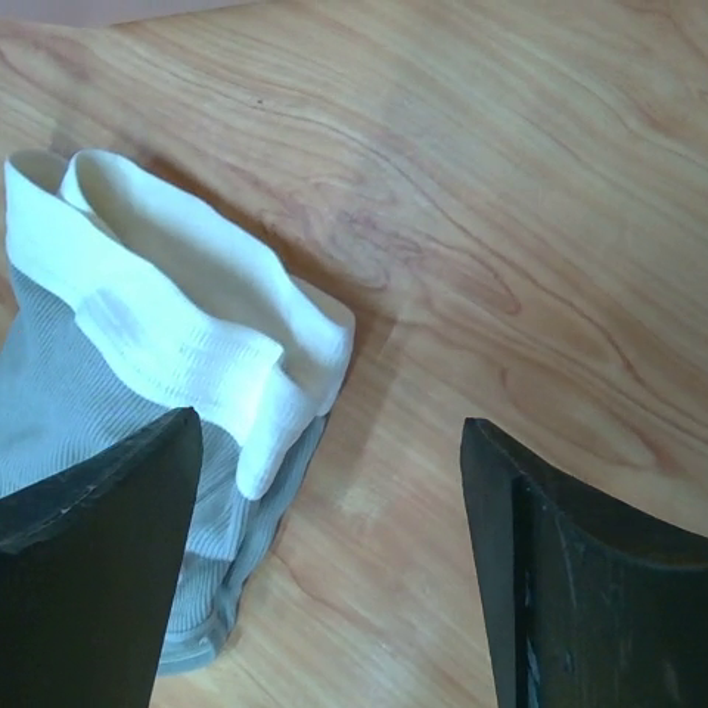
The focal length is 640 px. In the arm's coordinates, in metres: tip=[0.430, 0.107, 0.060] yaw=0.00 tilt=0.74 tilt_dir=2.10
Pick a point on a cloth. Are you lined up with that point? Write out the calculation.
Cloth: pixel (165, 323)
Where the gripper would land if lowered vertically: (395, 377)
Offset right in the image ≈ -0.062 m
Offset up in the image ≈ 0.016 m
Image right, in the arm's axes = (cos(yaw), sin(yaw)) = (cos(0.00), sin(0.00)) = (1.000, 0.000)
Image up, in the arm's axes = (-sin(yaw), cos(yaw)) = (0.000, 1.000)
Move = offset right × image right + offset up × image up = -0.062 × (1.000, 0.000) + 0.016 × (0.000, 1.000) = (-0.062, 0.016) m
New position = tip + move = (0.430, 0.107) + (-0.062, 0.016) = (0.368, 0.123) m
Length of the move = √((-0.062)² + 0.016²) = 0.064 m
Lined up (within 0.02 m)? 0.064 ≥ 0.02, so no
